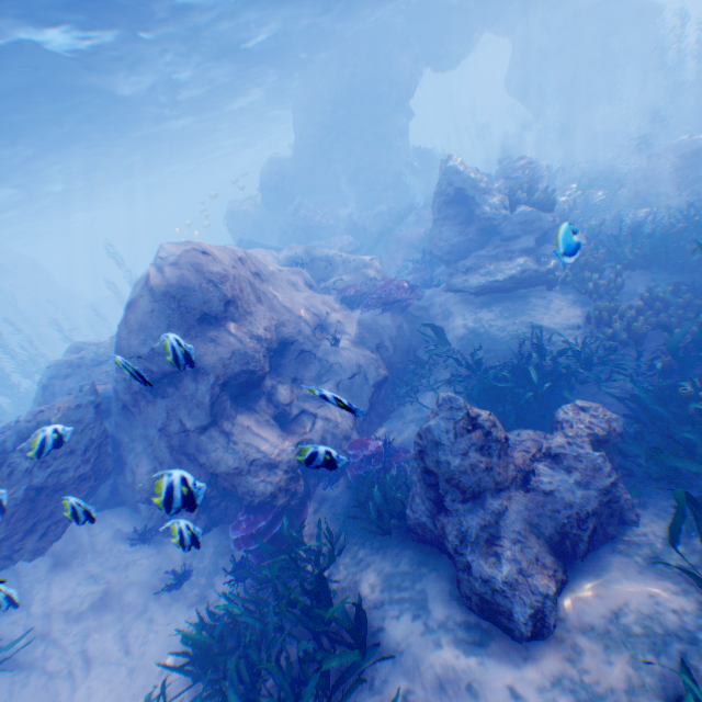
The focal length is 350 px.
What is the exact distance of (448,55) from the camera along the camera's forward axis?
25266 millimetres

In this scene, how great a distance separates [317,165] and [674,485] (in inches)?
1115

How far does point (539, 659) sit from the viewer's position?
3969 millimetres

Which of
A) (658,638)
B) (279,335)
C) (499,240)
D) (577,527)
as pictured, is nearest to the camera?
(658,638)

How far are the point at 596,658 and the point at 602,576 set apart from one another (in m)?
1.04

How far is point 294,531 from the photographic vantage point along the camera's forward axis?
670 centimetres

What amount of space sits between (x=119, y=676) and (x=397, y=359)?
9.01 m

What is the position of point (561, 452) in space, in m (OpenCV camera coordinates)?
(3.22, 1.56, 5.39)

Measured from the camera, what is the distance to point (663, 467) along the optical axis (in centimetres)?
555

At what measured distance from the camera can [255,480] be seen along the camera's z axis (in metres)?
6.90

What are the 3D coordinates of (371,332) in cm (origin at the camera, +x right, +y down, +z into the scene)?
(62, -55, 1070)

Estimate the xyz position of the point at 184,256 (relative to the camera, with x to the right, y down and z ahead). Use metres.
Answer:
(-3.64, -2.08, 7.69)

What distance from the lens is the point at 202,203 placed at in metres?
28.0

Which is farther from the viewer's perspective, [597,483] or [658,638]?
[597,483]

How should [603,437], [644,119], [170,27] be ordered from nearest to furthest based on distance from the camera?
[603,437] < [170,27] < [644,119]

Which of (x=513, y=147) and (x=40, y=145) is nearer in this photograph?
(x=40, y=145)

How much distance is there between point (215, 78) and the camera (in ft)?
66.8

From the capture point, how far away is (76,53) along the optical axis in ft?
42.5

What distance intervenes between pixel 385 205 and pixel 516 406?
66.7ft

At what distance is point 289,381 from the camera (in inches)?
362

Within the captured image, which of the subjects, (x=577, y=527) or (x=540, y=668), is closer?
(x=540, y=668)

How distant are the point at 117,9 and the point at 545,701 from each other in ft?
64.1

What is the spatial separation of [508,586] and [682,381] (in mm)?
5283
